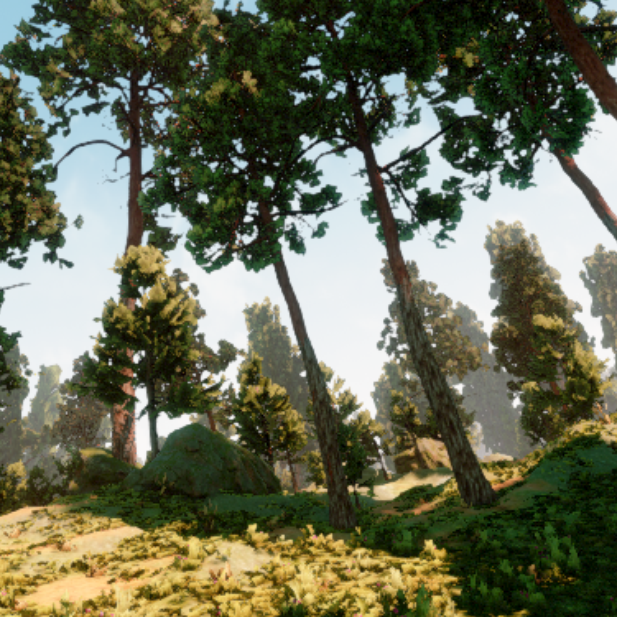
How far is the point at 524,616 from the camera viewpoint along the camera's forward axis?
28.1ft

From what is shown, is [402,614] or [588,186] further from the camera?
[588,186]

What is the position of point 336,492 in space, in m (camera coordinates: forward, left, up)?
(17.62, -0.74, -5.54)

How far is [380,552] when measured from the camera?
12046 millimetres

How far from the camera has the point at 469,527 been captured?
44.4 feet

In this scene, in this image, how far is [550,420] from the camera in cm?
4856

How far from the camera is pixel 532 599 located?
8.80m

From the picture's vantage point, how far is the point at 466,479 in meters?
17.7

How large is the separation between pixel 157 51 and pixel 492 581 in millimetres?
36639

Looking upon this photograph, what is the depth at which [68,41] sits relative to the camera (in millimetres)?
36282

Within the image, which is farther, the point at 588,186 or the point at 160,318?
the point at 160,318

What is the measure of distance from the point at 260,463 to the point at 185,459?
437cm

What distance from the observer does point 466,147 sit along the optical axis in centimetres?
2553

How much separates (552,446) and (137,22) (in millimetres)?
37589

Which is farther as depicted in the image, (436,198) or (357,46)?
(436,198)

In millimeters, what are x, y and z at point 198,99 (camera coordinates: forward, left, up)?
(18963, 4267, 8082)

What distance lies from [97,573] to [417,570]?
668 centimetres

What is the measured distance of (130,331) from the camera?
27528 mm

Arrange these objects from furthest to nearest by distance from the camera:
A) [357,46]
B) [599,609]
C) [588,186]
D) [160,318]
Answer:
[160,318]
[588,186]
[357,46]
[599,609]

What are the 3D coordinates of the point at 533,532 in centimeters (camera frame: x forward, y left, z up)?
(1273, -473, -463)

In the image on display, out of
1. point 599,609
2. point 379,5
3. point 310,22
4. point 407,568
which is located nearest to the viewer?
point 599,609

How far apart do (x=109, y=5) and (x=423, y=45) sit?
81.9 feet

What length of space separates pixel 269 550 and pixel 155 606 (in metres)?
3.08
